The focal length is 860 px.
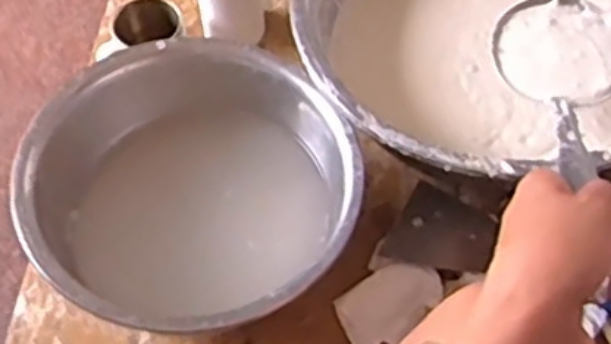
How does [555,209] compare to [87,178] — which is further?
[87,178]

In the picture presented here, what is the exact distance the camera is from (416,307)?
0.678 m

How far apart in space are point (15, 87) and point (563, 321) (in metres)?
1.227

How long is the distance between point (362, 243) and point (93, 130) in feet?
0.776

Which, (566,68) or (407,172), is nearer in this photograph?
(566,68)

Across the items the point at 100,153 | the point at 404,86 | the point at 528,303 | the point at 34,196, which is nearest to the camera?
the point at 528,303

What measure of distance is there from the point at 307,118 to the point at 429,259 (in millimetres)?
154

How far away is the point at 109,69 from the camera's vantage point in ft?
2.263

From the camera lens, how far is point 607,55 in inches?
26.88

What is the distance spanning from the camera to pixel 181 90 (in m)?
0.711

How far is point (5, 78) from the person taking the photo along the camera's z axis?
1458mm

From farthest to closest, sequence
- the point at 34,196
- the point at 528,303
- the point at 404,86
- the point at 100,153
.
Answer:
the point at 404,86 → the point at 100,153 → the point at 34,196 → the point at 528,303

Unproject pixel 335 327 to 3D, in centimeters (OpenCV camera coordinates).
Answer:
(2.4, 12.3, 68.7)

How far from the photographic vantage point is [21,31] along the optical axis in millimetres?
1517

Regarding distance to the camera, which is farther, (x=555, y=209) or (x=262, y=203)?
(x=262, y=203)

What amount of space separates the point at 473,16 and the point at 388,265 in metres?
0.269

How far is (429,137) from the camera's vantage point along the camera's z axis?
0.750 meters

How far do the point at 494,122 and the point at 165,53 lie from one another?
28.7 centimetres

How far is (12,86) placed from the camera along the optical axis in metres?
1.445

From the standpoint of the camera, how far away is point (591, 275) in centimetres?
40.3

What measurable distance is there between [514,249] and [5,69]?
1234mm

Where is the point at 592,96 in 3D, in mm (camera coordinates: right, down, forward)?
(223, -59, 661)

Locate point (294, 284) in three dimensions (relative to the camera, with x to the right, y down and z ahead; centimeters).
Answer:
(-0.8, 7.8, 60.1)
